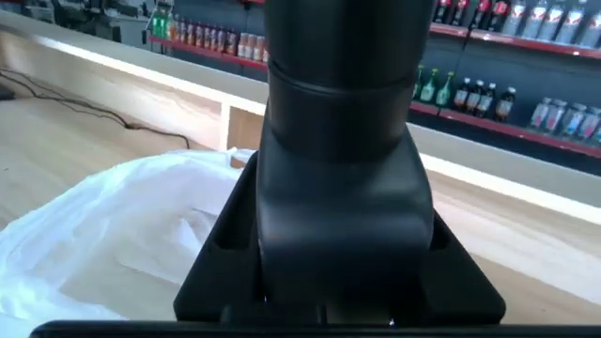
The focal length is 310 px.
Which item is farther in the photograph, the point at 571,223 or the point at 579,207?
the point at 571,223

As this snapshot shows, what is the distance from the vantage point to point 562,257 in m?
0.442

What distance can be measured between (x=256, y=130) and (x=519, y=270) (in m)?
0.502

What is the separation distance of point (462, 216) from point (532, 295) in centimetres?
14.3

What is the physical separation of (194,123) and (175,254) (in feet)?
1.375

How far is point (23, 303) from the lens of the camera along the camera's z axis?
0.226 meters

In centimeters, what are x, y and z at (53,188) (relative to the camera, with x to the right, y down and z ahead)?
(-37.7, 3.1, 47.5)

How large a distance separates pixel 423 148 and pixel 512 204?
184mm

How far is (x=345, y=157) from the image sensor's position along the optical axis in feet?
0.225

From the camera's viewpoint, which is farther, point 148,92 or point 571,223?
point 148,92

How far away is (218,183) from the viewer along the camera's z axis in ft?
1.475

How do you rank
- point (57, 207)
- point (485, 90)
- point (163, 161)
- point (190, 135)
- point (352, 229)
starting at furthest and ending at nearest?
point (485, 90)
point (190, 135)
point (163, 161)
point (57, 207)
point (352, 229)

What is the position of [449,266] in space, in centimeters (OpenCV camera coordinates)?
(3.9, 2.5, 7.8)

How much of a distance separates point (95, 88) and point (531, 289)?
3.592 feet

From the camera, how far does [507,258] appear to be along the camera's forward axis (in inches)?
18.79

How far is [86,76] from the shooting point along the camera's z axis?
2.831 ft

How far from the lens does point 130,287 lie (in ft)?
1.080

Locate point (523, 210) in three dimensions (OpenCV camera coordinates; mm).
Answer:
(338, 63, 448)

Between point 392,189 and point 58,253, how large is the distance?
33.5cm

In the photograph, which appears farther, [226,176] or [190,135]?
[190,135]

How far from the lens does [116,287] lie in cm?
32.5

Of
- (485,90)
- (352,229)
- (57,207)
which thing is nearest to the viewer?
(352,229)

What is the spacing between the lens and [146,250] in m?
0.379
